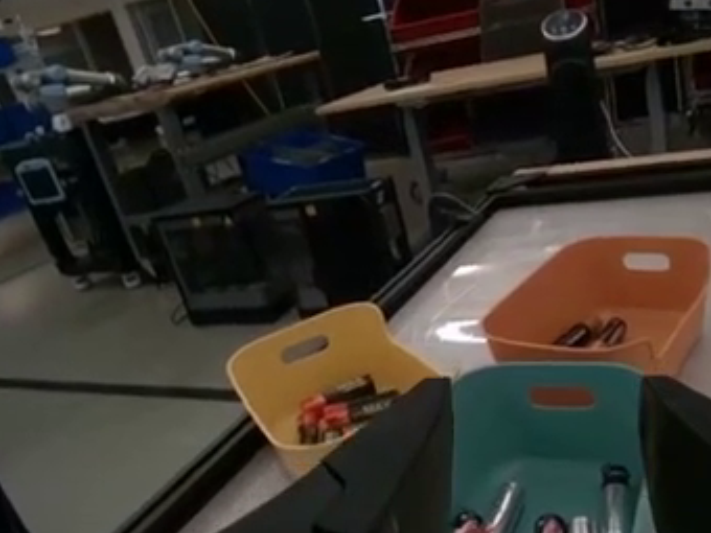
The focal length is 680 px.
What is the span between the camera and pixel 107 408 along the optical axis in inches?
103.46

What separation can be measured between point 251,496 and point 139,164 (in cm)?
391.6

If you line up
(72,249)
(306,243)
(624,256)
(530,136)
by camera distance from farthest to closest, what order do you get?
(72,249)
(530,136)
(306,243)
(624,256)

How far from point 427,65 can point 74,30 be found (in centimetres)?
256.1

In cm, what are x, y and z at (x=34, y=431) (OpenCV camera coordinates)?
(-111.6, 59.0, 261.4)

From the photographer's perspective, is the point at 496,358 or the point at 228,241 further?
the point at 228,241

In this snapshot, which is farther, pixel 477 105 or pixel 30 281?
pixel 30 281

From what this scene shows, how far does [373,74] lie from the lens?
14.355ft

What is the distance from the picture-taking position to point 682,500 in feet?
0.264

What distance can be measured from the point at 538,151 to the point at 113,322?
226.8cm

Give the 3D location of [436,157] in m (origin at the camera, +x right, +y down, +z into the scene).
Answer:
(0.464, -0.613, 3.828)

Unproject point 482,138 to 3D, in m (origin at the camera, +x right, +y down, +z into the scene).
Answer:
(0.689, -0.689, 3.623)

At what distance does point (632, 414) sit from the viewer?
301mm

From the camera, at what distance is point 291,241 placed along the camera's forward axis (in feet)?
9.734

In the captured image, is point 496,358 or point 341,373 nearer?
point 496,358

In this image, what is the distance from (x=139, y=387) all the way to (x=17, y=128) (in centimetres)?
250.2

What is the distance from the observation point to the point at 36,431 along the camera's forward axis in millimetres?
2609

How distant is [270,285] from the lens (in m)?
3.061

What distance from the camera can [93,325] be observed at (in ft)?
11.845

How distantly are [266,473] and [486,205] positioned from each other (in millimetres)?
467

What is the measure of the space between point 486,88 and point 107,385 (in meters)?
1.997

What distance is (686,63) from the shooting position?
9.762 ft

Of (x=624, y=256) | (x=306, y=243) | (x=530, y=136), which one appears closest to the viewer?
(x=624, y=256)
